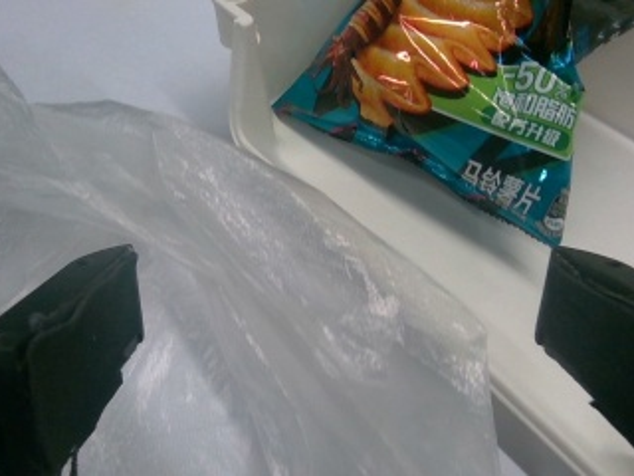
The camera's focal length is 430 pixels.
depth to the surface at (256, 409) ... 7.1 in
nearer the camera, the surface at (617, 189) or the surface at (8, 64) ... the surface at (617, 189)
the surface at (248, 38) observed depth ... 7.6 in
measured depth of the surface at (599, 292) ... 3.0 in
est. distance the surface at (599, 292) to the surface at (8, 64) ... 14.3 in
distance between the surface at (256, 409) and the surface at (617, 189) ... 9.1 in
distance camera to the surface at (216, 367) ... 7.4 in
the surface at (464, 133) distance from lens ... 7.7 in
